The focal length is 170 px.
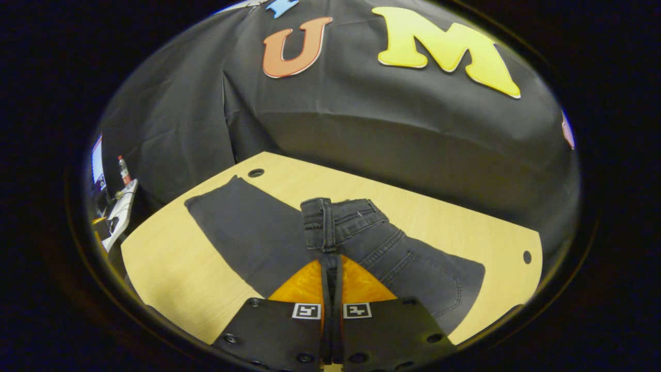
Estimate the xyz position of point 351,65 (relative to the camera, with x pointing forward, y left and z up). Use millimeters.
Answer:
(370, -62, 436)

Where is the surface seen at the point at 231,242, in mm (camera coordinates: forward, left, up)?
(317, 233, -139)

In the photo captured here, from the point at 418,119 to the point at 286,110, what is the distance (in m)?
0.473

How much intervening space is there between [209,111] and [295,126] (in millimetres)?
489

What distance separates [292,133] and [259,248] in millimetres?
513

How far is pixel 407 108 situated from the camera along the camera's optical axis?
14.48 inches

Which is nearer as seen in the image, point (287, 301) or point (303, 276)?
point (287, 301)

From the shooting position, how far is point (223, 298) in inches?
7.86

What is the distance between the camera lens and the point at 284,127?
0.621 meters

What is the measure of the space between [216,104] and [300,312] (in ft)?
2.938

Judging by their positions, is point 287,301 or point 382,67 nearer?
point 287,301

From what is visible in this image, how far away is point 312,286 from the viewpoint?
93mm

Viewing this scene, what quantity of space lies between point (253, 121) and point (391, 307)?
796mm

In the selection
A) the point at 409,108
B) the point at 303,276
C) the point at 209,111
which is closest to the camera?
the point at 303,276

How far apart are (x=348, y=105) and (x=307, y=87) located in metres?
0.178

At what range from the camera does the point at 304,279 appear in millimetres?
102

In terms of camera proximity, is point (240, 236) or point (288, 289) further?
point (240, 236)

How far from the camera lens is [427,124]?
36.3cm

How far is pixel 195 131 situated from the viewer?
0.628 meters

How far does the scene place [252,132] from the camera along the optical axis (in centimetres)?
66.3

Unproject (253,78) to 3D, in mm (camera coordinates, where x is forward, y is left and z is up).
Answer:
(479, 320, 524)

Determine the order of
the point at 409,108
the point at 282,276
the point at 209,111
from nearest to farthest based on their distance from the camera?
the point at 282,276 → the point at 409,108 → the point at 209,111

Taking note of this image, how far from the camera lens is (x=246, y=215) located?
39.3 centimetres
